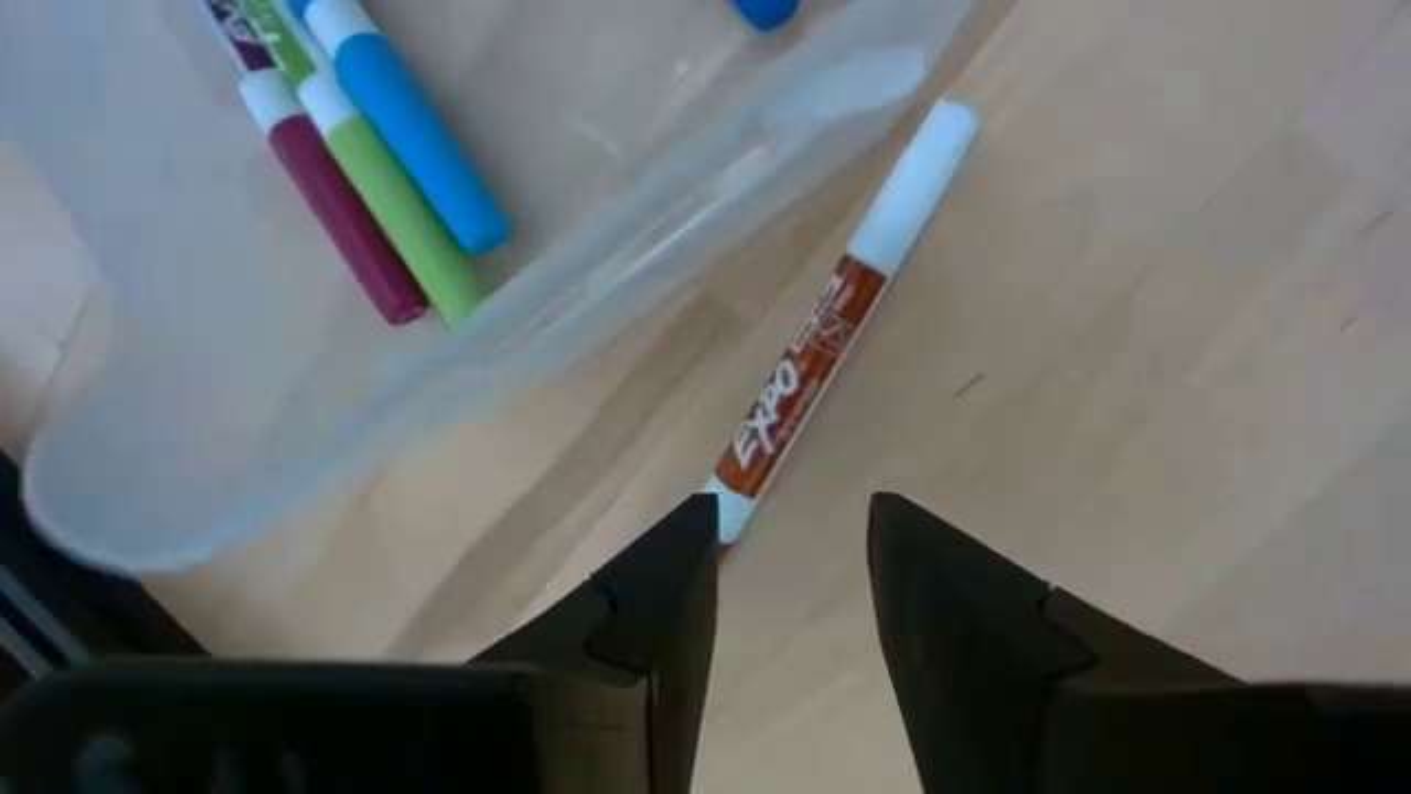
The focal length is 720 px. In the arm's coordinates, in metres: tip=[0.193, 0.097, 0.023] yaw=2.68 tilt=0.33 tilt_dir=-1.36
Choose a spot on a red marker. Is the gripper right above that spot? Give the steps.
Red marker: at (821, 365)
Going straight down, the gripper lands at: (799, 484)
Gap right in the image ≈ 0.005 m
Gap up in the image ≈ 0.025 m
Image right, in the arm's axes = (cos(yaw), sin(yaw)) = (cos(2.68), sin(2.68)) = (-0.895, 0.445)
Image up, in the arm's axes = (-sin(yaw), cos(yaw)) = (-0.445, -0.895)
Move = gap right · image right + gap up · image up = 0.005 · (-0.895, 0.445) + 0.025 · (-0.445, -0.895) = (-0.016, -0.020) m
New position = tip + move = (0.193, 0.097) + (-0.016, -0.020) = (0.177, 0.077) m
Distance to move = √((-0.016)² + (-0.020)²) = 0.026 m
Lined up (within 0.02 m)? 0.026 ≥ 0.02, so no
